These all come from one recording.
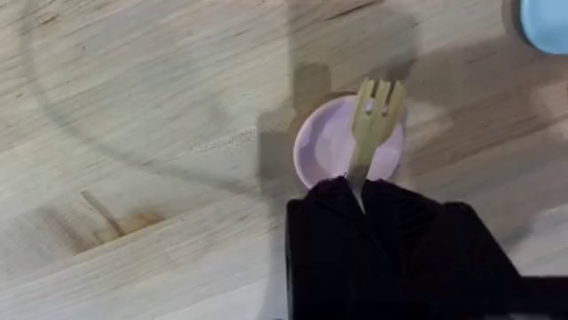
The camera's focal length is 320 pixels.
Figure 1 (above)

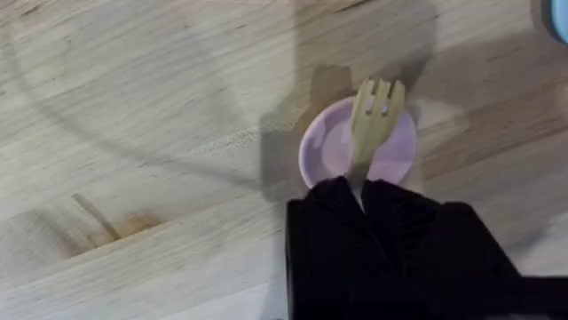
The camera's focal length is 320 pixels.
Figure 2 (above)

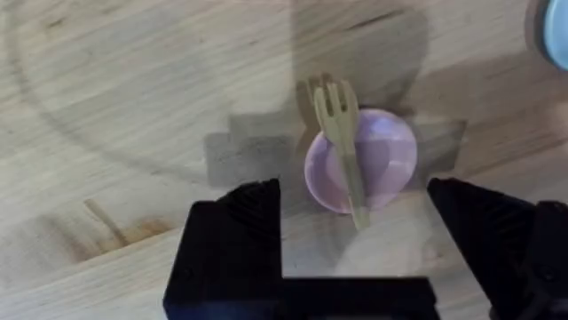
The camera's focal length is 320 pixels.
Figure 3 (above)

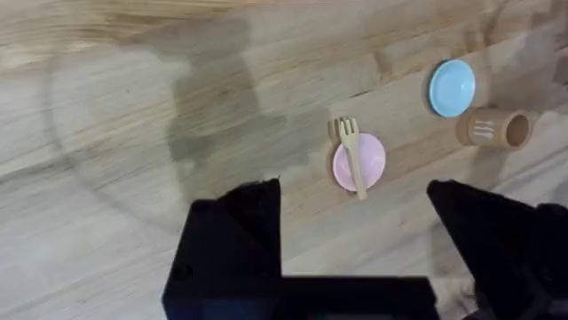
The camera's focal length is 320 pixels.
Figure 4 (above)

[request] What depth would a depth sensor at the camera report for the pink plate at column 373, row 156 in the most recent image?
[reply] 44.2 cm
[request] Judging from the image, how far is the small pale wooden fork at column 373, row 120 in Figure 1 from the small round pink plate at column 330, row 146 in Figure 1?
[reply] 5.1 cm
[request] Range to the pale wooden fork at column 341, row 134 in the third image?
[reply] 20.4 cm
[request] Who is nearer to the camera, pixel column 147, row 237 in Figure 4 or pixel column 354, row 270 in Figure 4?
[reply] Pixel column 147, row 237 in Figure 4
